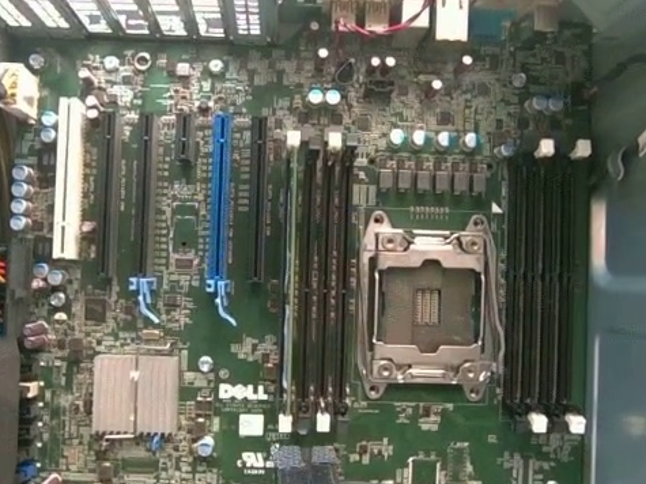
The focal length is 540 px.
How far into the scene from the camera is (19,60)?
11.48 inches

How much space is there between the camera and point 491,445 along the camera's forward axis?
30.5 cm

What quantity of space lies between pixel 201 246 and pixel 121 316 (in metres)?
0.06

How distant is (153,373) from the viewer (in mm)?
281

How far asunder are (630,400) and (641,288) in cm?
5.7

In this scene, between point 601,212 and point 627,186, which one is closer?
point 627,186

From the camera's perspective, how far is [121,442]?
284 millimetres

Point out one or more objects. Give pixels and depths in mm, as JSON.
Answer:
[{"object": "finned heatsink", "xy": [136, 396], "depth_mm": 278}]

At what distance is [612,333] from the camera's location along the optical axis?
0.969ft

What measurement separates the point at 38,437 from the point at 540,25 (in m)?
0.35

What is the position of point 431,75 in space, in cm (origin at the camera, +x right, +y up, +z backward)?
(6.1, 9.4, -31.2)

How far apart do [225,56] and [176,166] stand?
0.07 metres

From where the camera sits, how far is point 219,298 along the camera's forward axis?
0.921 feet

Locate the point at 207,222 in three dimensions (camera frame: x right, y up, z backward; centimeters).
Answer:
(-6.5, 1.1, -29.7)

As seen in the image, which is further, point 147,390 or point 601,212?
point 601,212

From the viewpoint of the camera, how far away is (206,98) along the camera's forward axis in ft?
0.99

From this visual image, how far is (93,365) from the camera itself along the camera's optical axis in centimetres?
28.5

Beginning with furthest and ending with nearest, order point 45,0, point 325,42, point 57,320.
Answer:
point 325,42 > point 57,320 > point 45,0
